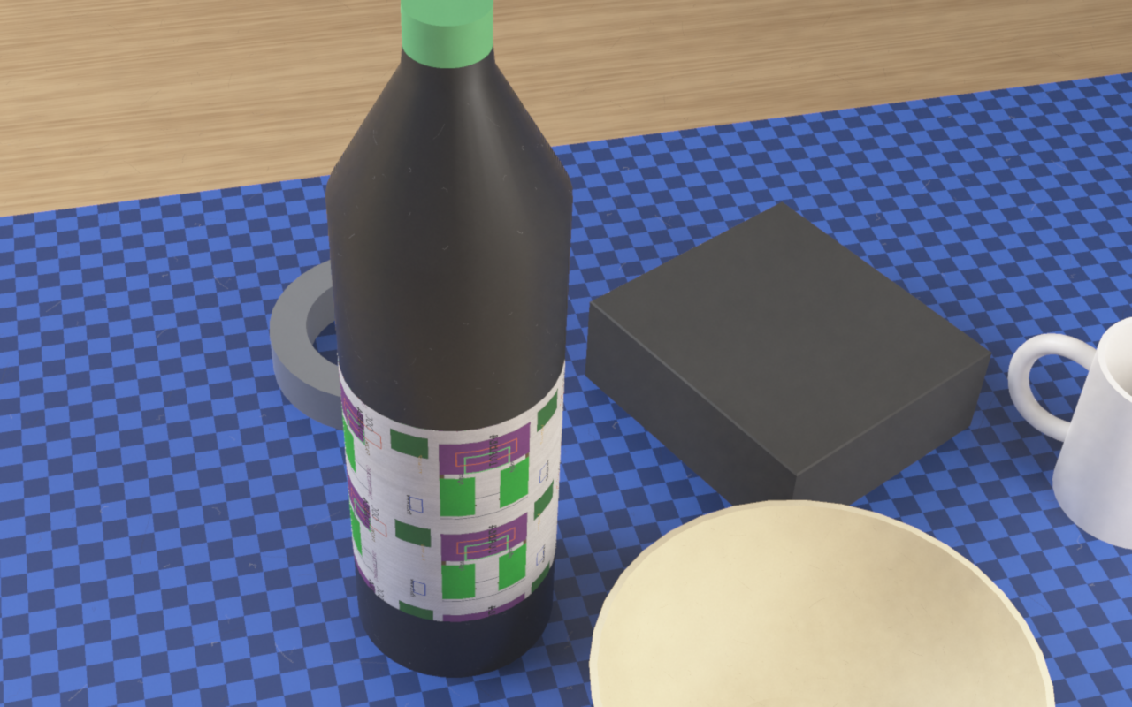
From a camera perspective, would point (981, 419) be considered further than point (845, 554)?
Yes

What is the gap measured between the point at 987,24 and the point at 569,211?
184.1cm

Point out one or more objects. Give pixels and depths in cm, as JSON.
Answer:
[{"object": "bottle", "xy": [451, 350], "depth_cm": 59.0}, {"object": "box", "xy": [783, 364], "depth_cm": 79.9}]

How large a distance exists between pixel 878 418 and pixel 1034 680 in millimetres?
159

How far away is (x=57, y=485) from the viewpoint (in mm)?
797

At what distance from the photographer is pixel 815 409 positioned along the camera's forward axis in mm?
778

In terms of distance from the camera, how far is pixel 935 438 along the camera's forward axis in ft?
2.712

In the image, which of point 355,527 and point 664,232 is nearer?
point 355,527

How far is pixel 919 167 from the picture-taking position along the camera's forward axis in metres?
1.002

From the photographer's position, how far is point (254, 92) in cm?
211.6

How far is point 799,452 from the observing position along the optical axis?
757 millimetres

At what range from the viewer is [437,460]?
0.630 m

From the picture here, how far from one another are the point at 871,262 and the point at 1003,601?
30.1 centimetres

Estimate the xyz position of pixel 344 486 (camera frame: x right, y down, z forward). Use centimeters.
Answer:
(-10.6, 6.4, 80.3)

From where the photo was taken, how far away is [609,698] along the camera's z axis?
66.5 cm

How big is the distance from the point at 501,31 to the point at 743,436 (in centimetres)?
155.0

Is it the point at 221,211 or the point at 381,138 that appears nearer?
the point at 381,138

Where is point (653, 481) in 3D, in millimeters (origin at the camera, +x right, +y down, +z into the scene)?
(42, 62, 813)
